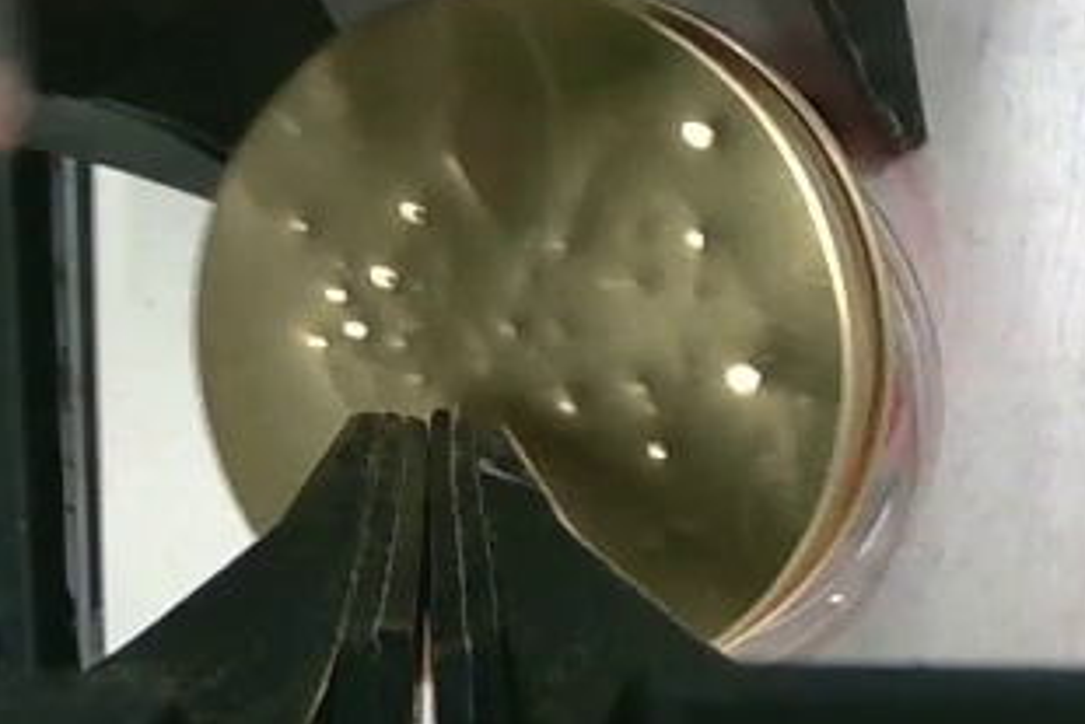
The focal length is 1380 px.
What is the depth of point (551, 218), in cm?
15.0
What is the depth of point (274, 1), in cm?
20.3
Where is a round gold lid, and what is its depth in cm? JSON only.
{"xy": [523, 211], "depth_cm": 15.2}
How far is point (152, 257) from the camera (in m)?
0.256
